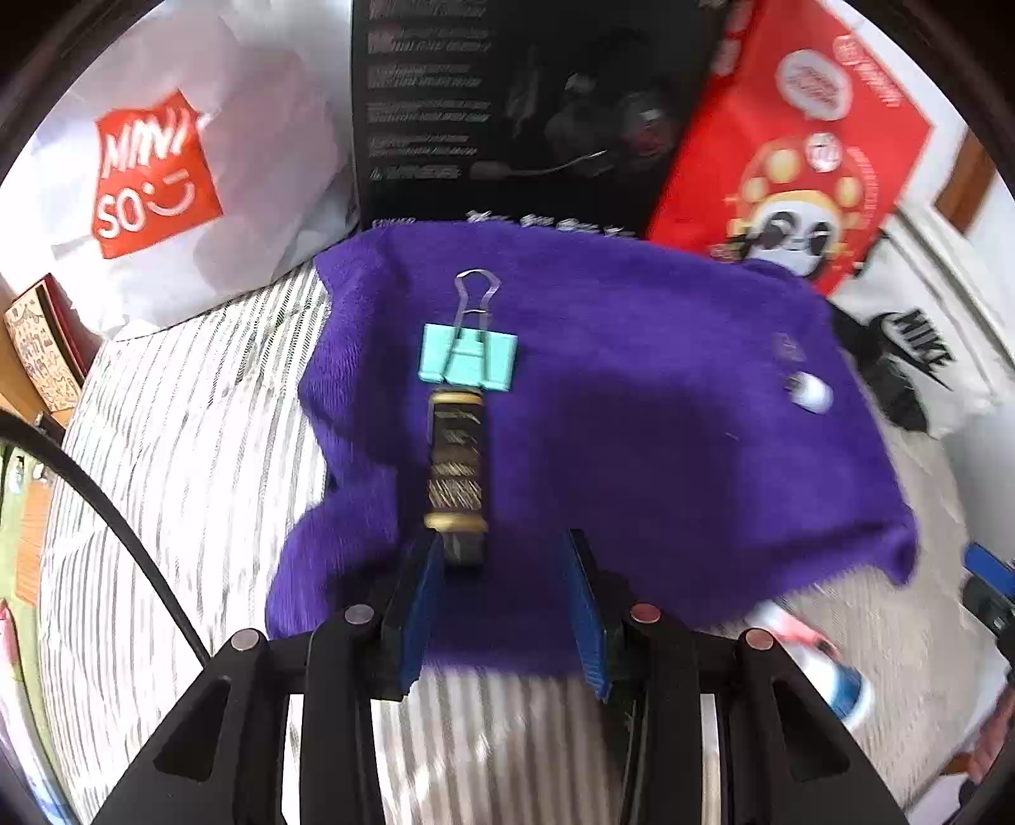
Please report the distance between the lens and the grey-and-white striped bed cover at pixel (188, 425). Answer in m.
Approx. 0.161 m
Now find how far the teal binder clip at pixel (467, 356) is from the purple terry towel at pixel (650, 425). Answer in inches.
Approx. 3.8 in
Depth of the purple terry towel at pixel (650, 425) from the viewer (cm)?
Approx. 18.7 cm
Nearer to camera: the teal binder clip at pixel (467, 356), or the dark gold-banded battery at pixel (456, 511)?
The dark gold-banded battery
